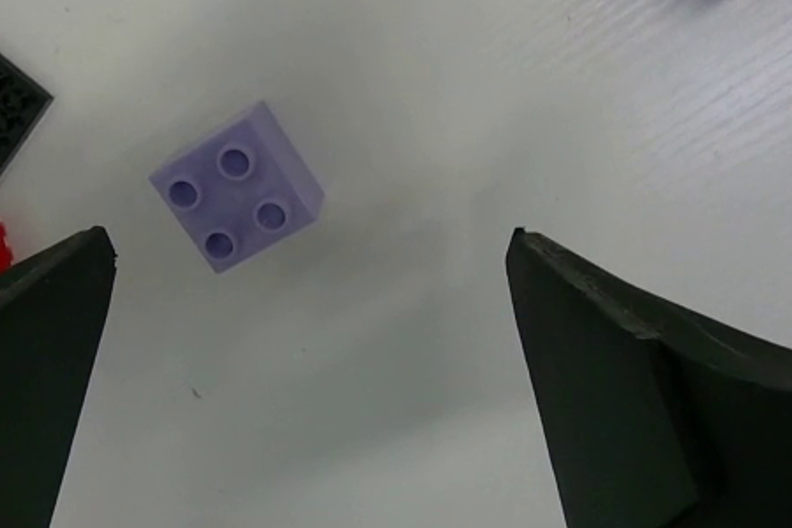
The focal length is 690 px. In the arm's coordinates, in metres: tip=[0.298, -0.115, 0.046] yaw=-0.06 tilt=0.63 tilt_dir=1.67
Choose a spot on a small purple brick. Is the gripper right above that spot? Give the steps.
Small purple brick: pixel (239, 189)
Spot straight below the gripper: (325, 205)
Error right in the image ≈ -0.020 m
Error up in the image ≈ 0.007 m
Image right, in the arm's axes = (cos(yaw), sin(yaw)) = (cos(-0.06), sin(-0.06)) = (0.998, -0.060)
Image up, in the arm's axes = (-sin(yaw), cos(yaw)) = (0.060, 0.998)
Move = error right × image right + error up × image up = -0.020 × (0.998, -0.060) + 0.007 × (0.060, 0.998) = (-0.020, 0.008) m
Target = tip + move = (0.298, -0.115) + (-0.020, 0.008) = (0.278, -0.107) m
Length of the move = √((-0.020)² + 0.008²) = 0.022 m
Lined up (within 0.02 m)? 0.022 ≥ 0.02, so no
